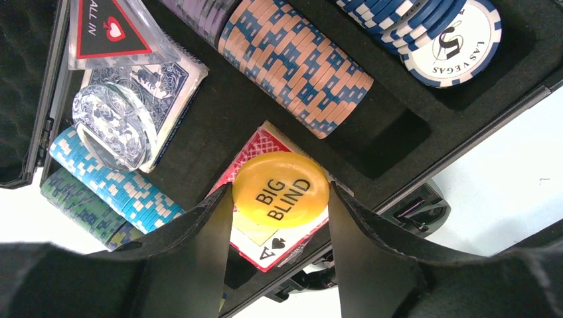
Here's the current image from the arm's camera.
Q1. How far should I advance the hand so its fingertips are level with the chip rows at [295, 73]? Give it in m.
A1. 0.027 m ahead.

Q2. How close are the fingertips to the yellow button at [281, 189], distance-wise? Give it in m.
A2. Estimated at 0.008 m.

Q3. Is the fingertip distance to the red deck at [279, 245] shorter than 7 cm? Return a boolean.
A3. true

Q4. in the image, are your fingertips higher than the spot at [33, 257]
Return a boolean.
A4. True.

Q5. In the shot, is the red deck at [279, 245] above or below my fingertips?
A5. In the shot, the red deck at [279, 245] is below the fingertips.

